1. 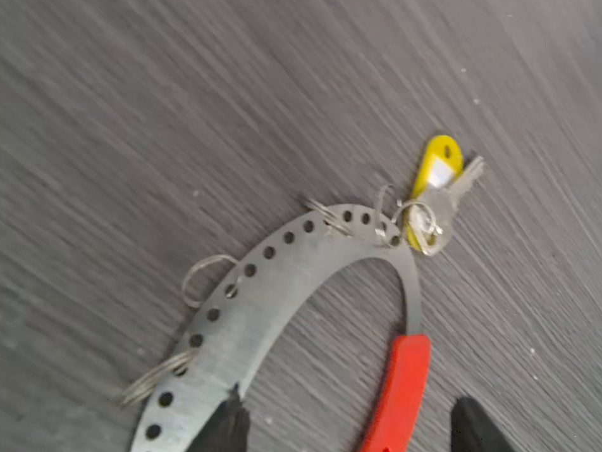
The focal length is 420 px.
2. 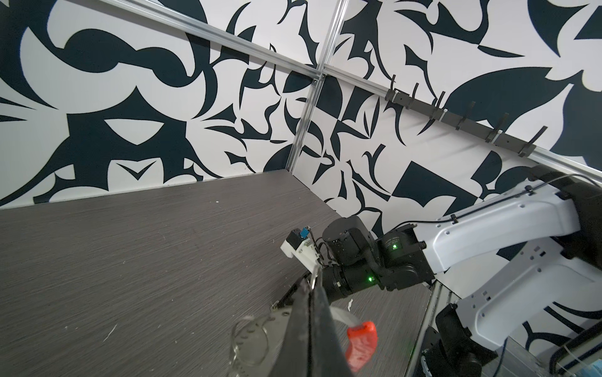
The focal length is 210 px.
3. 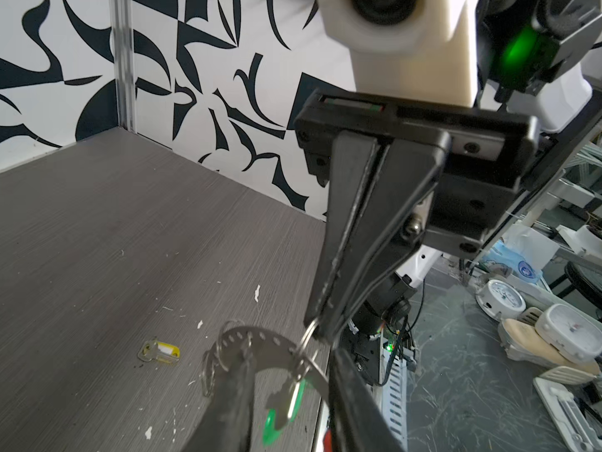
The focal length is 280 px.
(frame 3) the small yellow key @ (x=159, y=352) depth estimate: 0.39m
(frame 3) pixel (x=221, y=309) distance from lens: 0.47m
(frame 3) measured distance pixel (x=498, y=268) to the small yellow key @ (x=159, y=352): 0.80m
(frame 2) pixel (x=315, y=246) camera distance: 0.42m
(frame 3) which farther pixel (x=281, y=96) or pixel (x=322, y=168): pixel (x=281, y=96)
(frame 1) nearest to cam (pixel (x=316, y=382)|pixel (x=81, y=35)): pixel (x=81, y=35)
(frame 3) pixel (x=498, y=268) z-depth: 0.76m
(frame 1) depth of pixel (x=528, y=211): 0.21m
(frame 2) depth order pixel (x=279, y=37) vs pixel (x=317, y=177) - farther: pixel (x=317, y=177)
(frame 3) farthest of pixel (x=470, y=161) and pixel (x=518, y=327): pixel (x=518, y=327)
